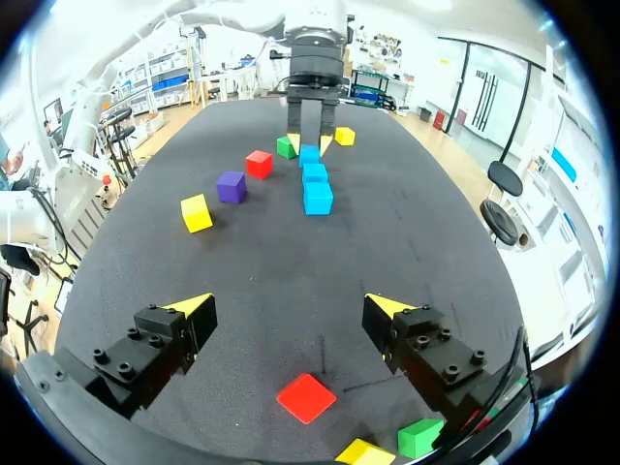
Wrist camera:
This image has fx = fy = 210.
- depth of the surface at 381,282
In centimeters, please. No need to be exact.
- 20 cm from the camera.
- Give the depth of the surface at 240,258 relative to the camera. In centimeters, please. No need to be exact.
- Roughly 21 cm from the viewpoint.
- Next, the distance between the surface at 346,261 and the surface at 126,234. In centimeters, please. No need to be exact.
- About 29 cm.
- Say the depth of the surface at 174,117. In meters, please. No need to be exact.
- Somewhere near 2.82 m.
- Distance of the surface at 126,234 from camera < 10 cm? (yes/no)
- no
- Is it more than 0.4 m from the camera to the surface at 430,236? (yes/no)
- no
